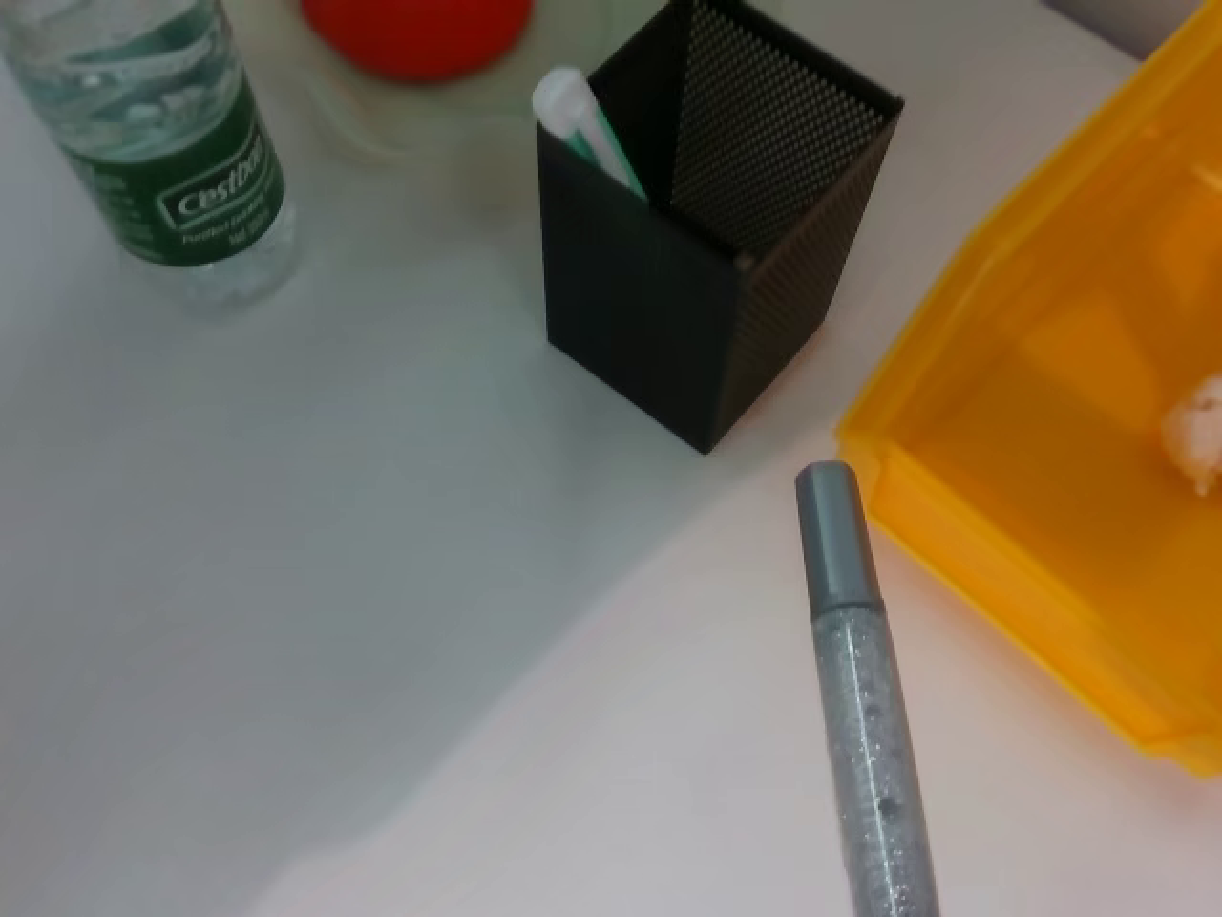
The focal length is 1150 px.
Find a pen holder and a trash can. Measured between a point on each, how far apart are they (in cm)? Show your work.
Pen holder: at (707, 318), depth ~ 32.0 cm
Trash can: at (1070, 442), depth ~ 39.0 cm
Difference in the image plane ~ 13.1 cm
Depth difference = 39.0 - 32.0 = 7.0 cm
Total distance = sqrt(difference in the image plane**2 + depth difference**2) = sqrt(13.1**2 + 7.0**2) = 14.9 cm
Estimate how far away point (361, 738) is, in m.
0.35
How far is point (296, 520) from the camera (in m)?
0.37
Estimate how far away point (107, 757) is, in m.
0.34
